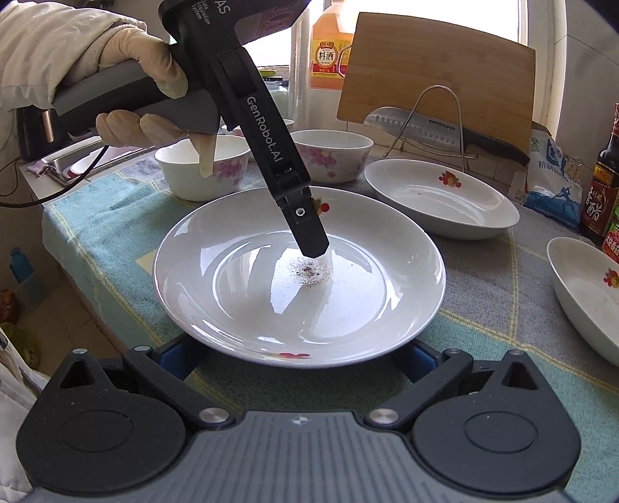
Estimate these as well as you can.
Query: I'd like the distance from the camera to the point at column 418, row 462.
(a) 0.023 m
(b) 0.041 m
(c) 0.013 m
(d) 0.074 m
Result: (b) 0.041 m
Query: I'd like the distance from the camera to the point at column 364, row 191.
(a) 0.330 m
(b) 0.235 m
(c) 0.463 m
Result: (a) 0.330 m
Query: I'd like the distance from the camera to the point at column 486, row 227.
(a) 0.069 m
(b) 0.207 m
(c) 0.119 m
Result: (b) 0.207 m
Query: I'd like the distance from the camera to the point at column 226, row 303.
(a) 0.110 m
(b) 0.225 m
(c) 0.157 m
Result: (c) 0.157 m
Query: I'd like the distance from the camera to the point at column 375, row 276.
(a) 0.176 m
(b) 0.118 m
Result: (a) 0.176 m
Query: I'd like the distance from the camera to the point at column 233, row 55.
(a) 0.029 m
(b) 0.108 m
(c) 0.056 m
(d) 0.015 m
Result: (b) 0.108 m
